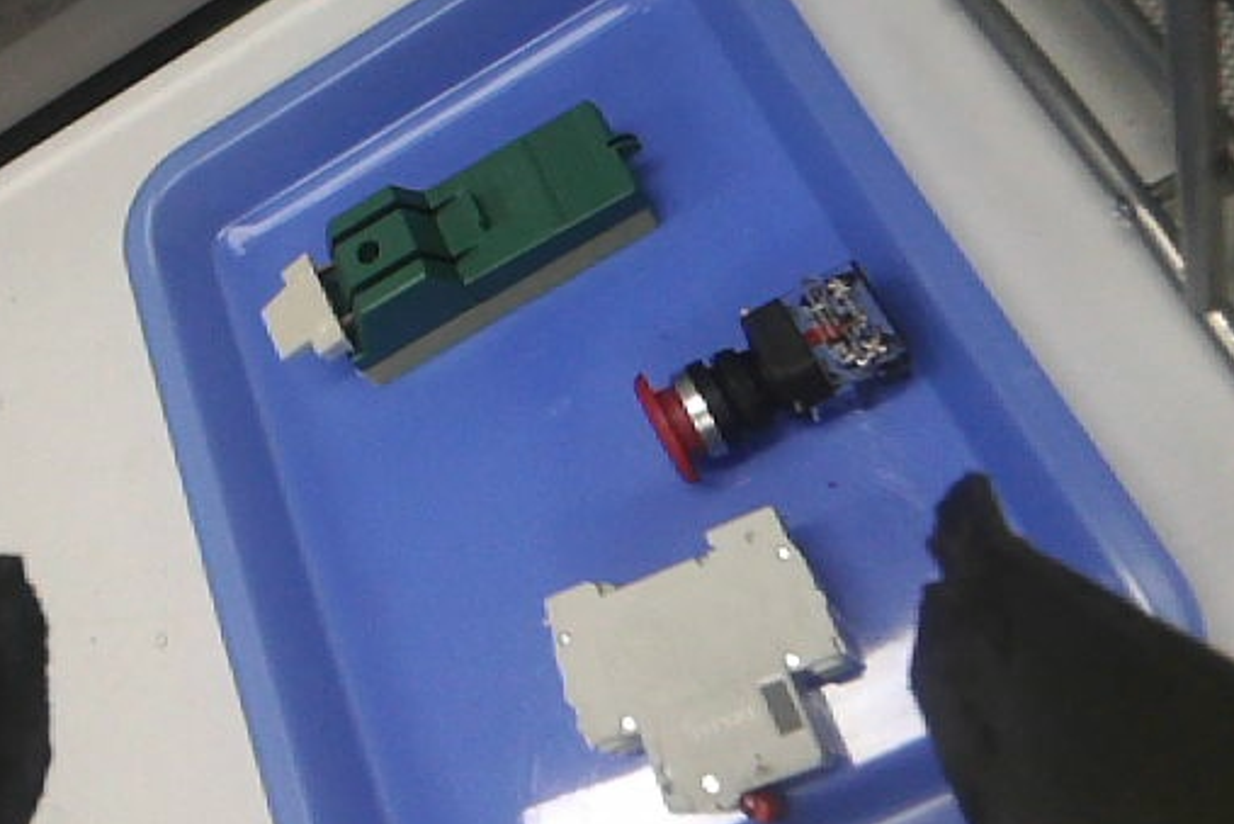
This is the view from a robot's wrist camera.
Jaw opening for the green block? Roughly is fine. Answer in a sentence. The breadth of the green block is about 49 mm.
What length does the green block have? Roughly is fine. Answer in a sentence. End to end, the green block spans about 117 mm.
